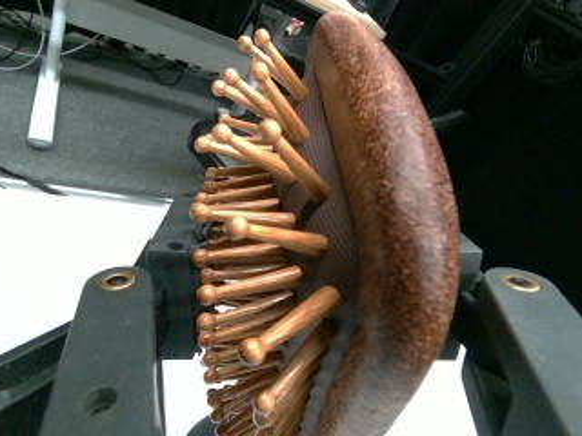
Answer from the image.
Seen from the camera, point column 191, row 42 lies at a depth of 58.9 in.
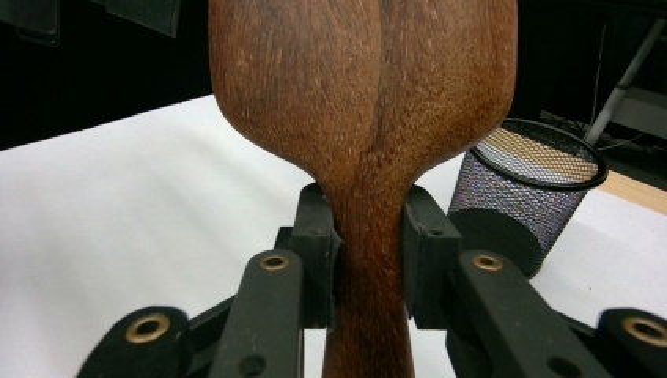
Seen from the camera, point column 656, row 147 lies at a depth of 64.6 in.
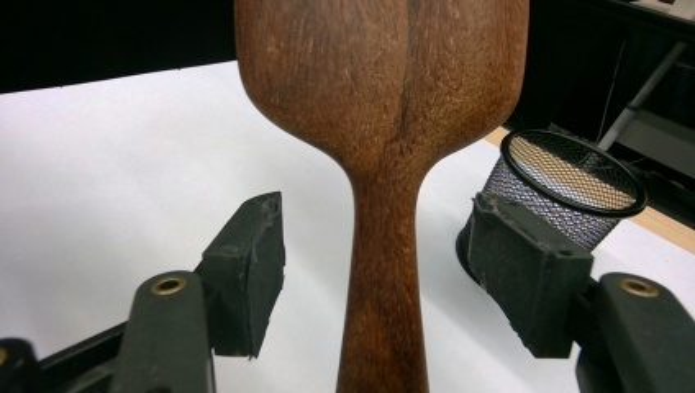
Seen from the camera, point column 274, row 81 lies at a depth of 3.6 in.
